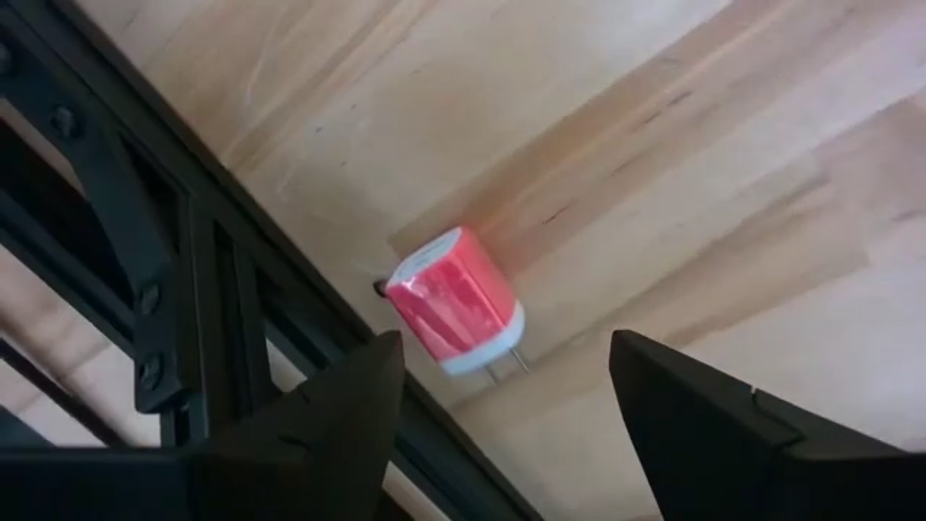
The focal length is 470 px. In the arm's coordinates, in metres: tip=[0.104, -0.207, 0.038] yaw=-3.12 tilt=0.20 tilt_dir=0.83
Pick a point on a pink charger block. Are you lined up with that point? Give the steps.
Pink charger block: pixel (452, 297)
Where the gripper would land: (519, 254)
Offset right in the picture ≈ -0.019 m
Offset up in the picture ≈ -0.007 m
Picture right, in the arm's axes = (cos(yaw), sin(yaw)) = (cos(-3.12), sin(-3.12)) = (-1.000, -0.022)
Picture up, in the arm's axes = (-sin(yaw), cos(yaw)) = (0.022, -1.000)
Move = offset right × picture right + offset up × picture up = -0.019 × (-1.000, -0.022) + (-0.007) × (0.022, -1.000) = (0.019, 0.007) m
Goal = tip + move = (0.104, -0.207) + (0.019, 0.007) = (0.123, -0.200) m
Distance to move = √(0.019² + 0.007²) = 0.02025 m
Lined up (within 0.02 m)? 0.02025 ≥ 0.02, so no
